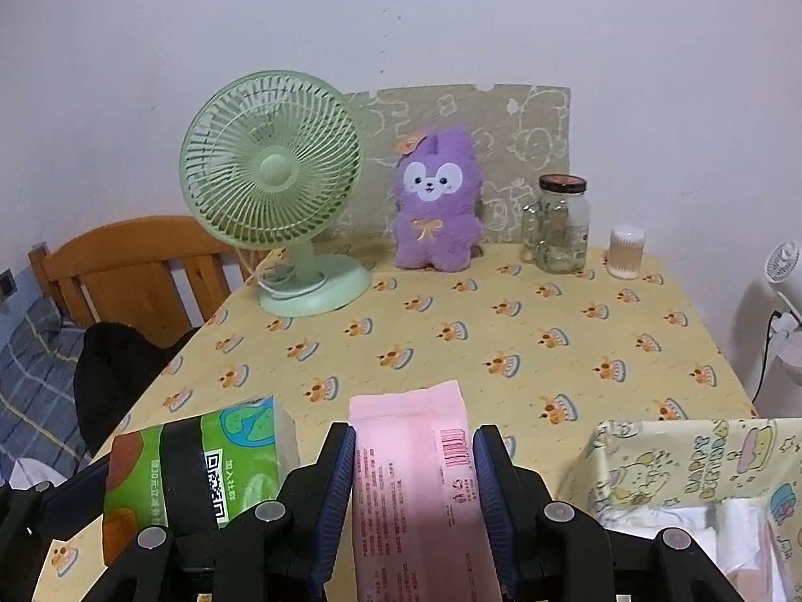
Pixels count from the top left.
Q: Do you know how wide the purple plush @ (436,227) is, in millimetres? No need to be exact. Answer in JSON.
A: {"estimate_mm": 124}
Q: Along the viewing direction, how far away is the purple plush @ (436,227), in millimetres? No need to be exact. Answer in JSON.
A: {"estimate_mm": 578}
Q: What distance separates the pink pack @ (425,572) from the camera, in millimetres? No need to be exact. Answer in JSON.
A: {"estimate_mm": 94}
